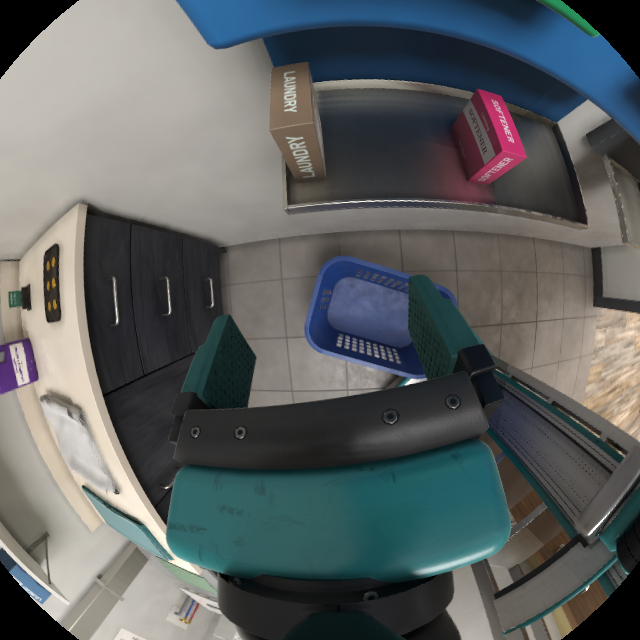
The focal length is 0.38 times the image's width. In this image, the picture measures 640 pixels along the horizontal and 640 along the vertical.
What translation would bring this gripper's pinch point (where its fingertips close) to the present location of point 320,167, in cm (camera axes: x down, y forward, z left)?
(-13.5, 5.2, 0.1)

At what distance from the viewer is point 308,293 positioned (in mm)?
1184

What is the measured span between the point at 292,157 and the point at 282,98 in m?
0.052

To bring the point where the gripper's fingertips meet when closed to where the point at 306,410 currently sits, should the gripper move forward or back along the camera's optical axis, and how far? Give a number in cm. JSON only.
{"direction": "back", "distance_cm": 6.6}

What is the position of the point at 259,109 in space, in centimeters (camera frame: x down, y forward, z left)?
(-30.6, 24.9, 8.8)

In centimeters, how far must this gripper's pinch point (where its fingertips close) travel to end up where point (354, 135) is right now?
21.0

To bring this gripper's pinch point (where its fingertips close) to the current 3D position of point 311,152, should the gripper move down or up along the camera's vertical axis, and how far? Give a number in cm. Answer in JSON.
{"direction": "up", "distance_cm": 13.1}

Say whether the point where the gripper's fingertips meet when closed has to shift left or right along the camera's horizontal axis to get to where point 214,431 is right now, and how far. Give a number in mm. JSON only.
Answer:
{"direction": "left", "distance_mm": 35}

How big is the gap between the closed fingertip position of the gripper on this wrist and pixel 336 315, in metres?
1.051

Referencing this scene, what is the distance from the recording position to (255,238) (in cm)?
111.1

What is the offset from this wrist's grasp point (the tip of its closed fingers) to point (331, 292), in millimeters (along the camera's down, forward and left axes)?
(-132, 1011, -53)

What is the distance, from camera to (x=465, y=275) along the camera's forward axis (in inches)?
42.57

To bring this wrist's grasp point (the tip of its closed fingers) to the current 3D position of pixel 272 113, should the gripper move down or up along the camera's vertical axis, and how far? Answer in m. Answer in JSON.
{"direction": "up", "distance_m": 0.140}

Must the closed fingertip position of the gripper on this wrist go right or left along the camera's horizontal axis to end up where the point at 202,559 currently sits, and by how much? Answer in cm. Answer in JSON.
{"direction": "left", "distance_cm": 3.2}

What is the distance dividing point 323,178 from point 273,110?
0.095 m

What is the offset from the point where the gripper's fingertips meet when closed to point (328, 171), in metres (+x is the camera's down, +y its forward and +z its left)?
(-0.149, 0.078, -0.007)

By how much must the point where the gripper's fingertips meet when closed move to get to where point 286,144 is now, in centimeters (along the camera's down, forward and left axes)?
(-12.8, 1.0, 2.6)

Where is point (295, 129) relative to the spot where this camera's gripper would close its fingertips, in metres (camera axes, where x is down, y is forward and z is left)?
(-0.126, -0.008, 0.018)

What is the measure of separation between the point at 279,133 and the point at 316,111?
0.192ft

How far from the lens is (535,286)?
40.43 inches
